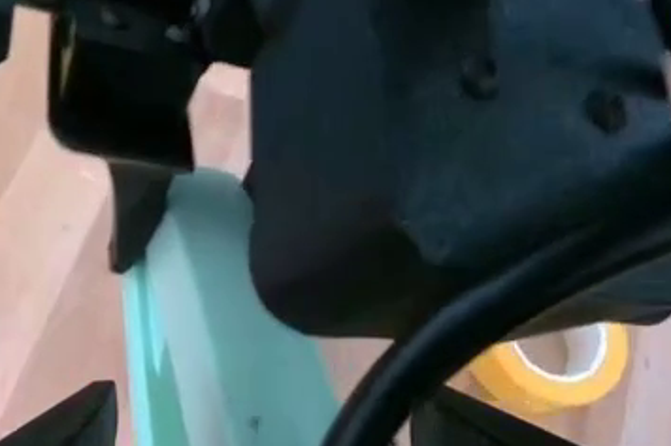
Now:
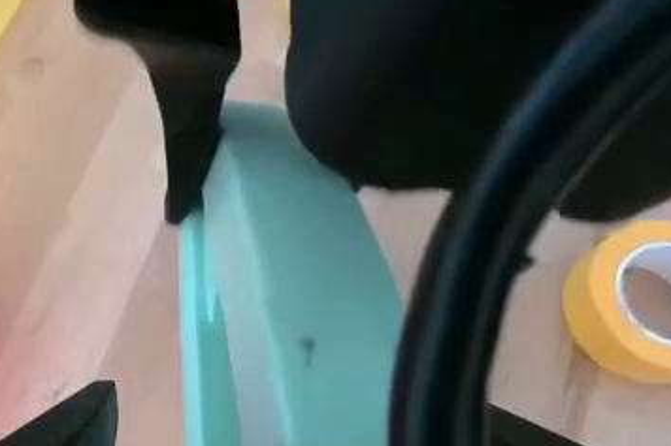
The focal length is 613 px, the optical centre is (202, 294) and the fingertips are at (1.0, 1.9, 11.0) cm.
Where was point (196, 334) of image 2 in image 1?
[145, 380]
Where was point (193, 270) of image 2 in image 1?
[138, 317]
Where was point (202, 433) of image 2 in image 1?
out of view
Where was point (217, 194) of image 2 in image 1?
[161, 256]
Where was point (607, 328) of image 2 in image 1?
[506, 372]
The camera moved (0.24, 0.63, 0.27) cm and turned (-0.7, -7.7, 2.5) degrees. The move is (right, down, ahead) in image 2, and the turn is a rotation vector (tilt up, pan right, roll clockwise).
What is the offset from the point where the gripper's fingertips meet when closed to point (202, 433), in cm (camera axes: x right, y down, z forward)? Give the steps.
In image 1: out of view, so can't triangulate
Depth by eye: about 12.8 cm
Right of the camera = (x - centre x) * depth / focal length = (202 - 202) * 12.8 / 613 = 0.0 cm
Down from the camera = (y - centre y) * depth / focal length = (433 - 294) * 12.8 / 613 = 2.9 cm
Offset = (right, down, depth) - fingertips = (0.0, 2.9, 12.8) - (1.0, 1.9, 11.0) = (-1.0, 1.0, 1.8) cm
If I closed now, would that point be between the fingertips? maybe
